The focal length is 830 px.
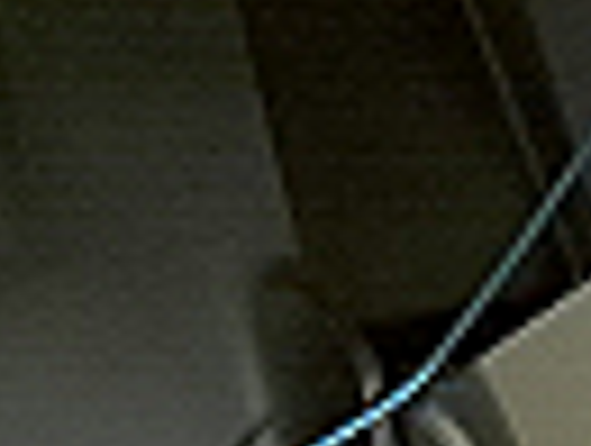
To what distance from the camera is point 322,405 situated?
1.218 ft

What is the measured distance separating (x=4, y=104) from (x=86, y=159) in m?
0.044

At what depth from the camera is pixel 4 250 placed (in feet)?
1.164

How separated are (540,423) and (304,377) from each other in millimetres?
101

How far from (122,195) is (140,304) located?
0.166 ft

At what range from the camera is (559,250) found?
19.35 inches

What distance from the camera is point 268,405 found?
37.2 centimetres

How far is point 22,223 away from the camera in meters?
0.359

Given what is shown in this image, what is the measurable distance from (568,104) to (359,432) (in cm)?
25.2

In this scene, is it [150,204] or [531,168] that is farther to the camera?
[531,168]

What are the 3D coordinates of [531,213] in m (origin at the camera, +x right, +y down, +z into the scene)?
(0.141, -0.006, 0.502)

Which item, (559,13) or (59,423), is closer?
(59,423)

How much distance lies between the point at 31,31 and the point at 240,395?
19.3 cm

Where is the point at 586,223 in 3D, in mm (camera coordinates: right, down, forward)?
(168, -1, 488)

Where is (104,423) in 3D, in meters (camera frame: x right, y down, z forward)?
(-0.082, 0.085, 0.353)

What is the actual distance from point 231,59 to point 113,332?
14.5cm

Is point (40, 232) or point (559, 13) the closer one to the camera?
point (40, 232)

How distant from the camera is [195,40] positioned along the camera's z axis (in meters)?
0.402

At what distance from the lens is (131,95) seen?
0.386 m

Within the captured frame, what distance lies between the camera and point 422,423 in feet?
1.129

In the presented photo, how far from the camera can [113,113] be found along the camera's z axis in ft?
1.252
